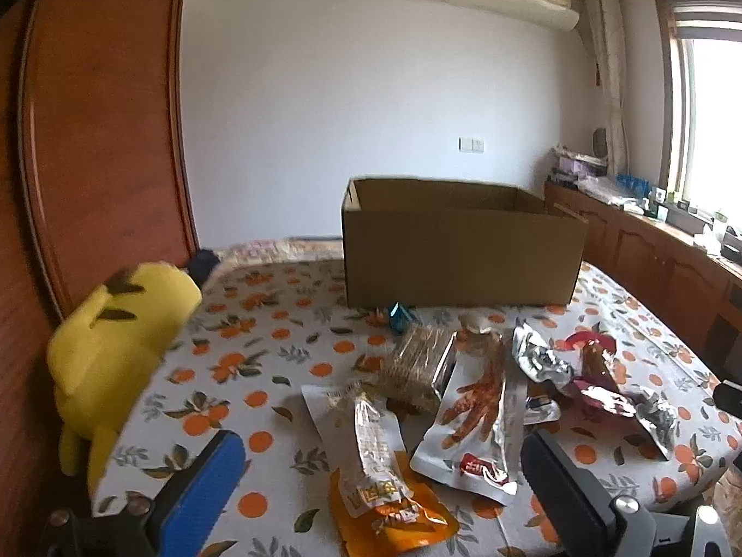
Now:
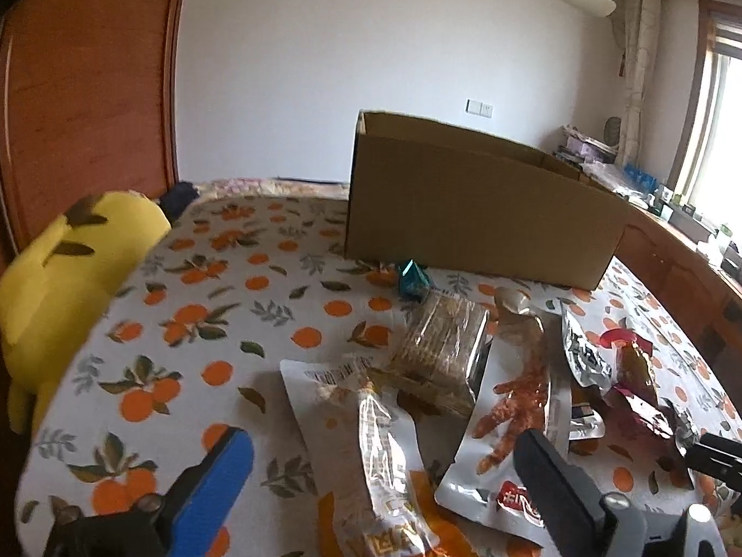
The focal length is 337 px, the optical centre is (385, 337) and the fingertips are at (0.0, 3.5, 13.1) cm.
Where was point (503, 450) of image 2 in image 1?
[463, 432]
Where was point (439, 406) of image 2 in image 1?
[415, 406]
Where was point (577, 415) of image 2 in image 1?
[535, 405]
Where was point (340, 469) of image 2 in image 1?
[344, 451]
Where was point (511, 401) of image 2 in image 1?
[471, 397]
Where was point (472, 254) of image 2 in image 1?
[451, 291]
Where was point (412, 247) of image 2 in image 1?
[400, 293]
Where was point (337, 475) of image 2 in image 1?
[342, 456]
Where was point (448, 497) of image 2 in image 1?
[420, 465]
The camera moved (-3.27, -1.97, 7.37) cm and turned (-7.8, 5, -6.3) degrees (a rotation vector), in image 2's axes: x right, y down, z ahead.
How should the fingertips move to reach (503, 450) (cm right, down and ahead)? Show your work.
In image 1: (463, 432)
Lens distortion: too large to triangulate
Depth by eye ≈ 15.8 cm
Right of the camera ≈ 6.0 cm
Down from the camera ≈ 5.8 cm
Offset = (right, down, depth) - fingertips = (6.0, 5.8, 15.8) - (0.0, 3.5, 13.1) = (6.0, 2.3, 2.7) cm
Between the fingers? no
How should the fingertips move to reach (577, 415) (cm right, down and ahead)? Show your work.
In image 1: (535, 405)
Lens distortion: too large to triangulate
Depth by eye ≈ 19.3 cm
Right of the camera ≈ 12.7 cm
Down from the camera ≈ 5.1 cm
Offset = (right, down, depth) - fingertips = (12.7, 5.1, 19.3) - (0.0, 3.5, 13.1) = (12.7, 1.6, 6.2) cm
Between the fingers? no
